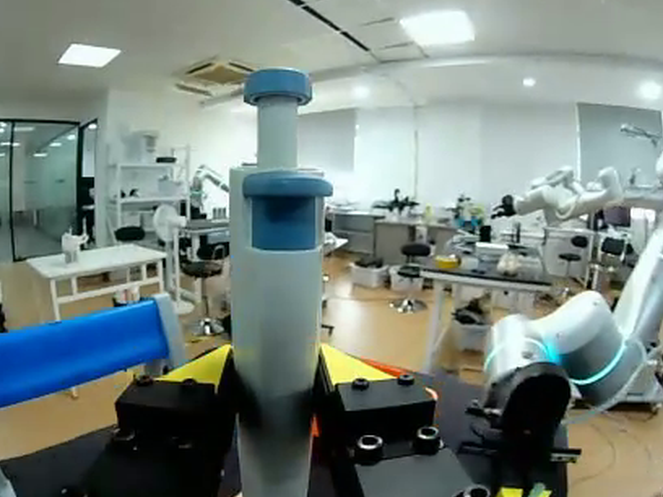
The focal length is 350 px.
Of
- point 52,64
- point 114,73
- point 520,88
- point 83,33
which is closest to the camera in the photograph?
point 83,33

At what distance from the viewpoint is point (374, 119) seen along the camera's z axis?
5388 mm

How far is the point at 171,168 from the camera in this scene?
467.4cm

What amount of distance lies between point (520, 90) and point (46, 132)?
281.94 inches

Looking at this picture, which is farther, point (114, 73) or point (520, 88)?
point (520, 88)

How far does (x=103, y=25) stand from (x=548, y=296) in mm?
5396

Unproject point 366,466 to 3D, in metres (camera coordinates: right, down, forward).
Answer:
(0.009, 0.047, 0.064)

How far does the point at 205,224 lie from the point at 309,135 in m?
3.44

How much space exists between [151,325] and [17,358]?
0.17 metres

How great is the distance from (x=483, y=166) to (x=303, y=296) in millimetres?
5160

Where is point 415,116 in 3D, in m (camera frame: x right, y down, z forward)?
(1.364, -2.015, 5.003)

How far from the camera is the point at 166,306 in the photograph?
0.37 m

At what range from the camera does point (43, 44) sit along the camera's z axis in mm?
2010

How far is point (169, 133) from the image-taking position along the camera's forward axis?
466.6 centimetres

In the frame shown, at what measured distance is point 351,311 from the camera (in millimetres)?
3211

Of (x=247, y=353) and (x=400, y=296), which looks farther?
(x=400, y=296)

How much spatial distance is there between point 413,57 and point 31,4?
3751mm

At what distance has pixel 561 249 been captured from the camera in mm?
3941

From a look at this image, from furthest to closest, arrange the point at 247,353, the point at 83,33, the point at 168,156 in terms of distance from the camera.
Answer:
the point at 168,156
the point at 83,33
the point at 247,353

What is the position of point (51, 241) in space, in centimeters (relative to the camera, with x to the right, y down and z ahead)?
(-448.8, -2.3, 423.6)

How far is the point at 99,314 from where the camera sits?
0.987 feet

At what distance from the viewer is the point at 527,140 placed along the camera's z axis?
13.768 feet
